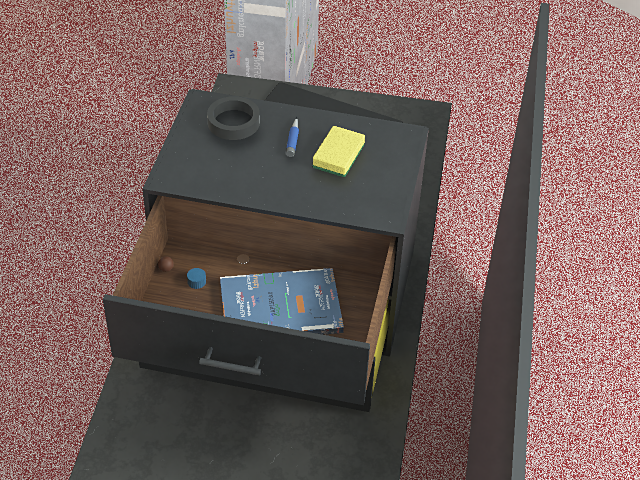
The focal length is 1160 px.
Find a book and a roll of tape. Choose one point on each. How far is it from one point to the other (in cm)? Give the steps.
Book: pixel (285, 300), depth ≈ 213.0 cm
Roll of tape: pixel (233, 130), depth ≈ 218.9 cm
Difference in the image plane ≈ 33.2 cm
Depth difference = 218.9 - 213.0 = 5.9 cm
Straight-line distance = √(difference in the image plane² + depth difference²) = √(33.2² + 5.9²) = 33.7 cm
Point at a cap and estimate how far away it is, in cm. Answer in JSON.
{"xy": [196, 278], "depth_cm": 215.6}
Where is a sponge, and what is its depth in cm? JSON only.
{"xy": [338, 151], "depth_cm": 215.3}
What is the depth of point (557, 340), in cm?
326.3
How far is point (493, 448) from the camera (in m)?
2.181
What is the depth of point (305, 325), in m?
2.090
